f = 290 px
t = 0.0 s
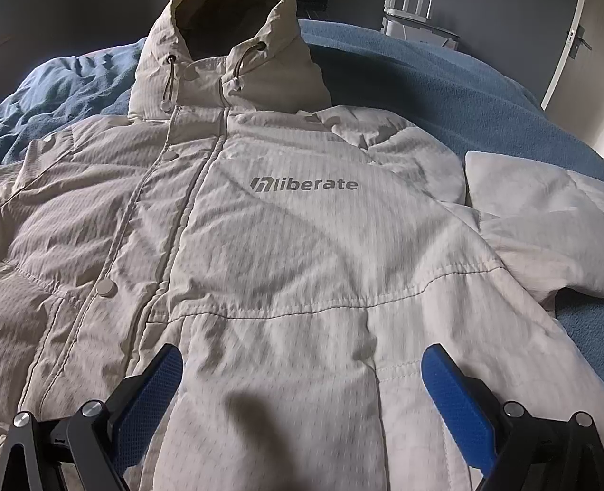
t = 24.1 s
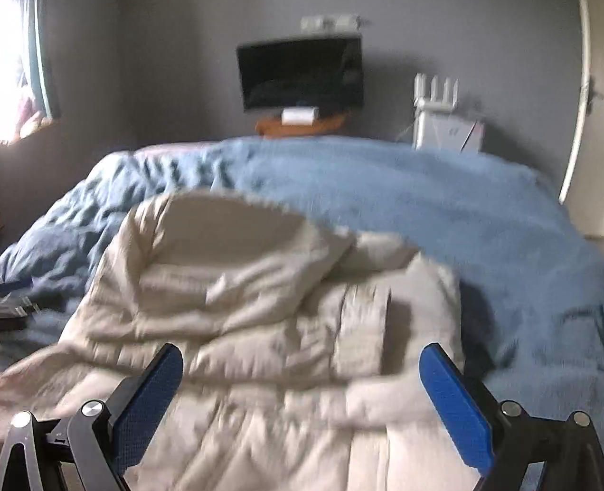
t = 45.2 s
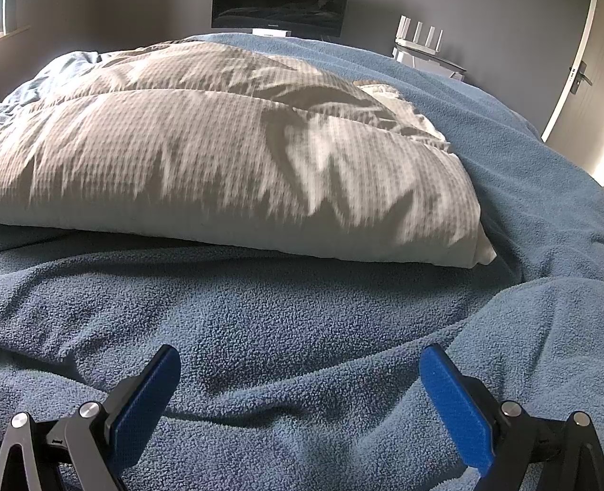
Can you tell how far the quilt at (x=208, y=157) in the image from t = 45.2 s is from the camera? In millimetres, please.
Around 177 mm.
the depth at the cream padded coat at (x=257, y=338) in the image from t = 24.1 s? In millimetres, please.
Roughly 292 mm.
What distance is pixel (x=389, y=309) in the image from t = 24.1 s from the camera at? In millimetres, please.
313 mm.
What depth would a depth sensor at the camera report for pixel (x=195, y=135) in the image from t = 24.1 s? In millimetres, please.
Estimated at 1955 mm.
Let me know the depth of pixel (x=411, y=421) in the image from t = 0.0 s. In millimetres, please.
Close to 105 mm.
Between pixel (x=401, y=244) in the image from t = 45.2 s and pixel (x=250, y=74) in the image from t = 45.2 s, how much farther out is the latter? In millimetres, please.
41 mm, approximately.
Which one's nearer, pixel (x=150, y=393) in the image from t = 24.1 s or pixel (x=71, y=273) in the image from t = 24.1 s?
Pixel (x=150, y=393) in the image from t = 24.1 s, I think.
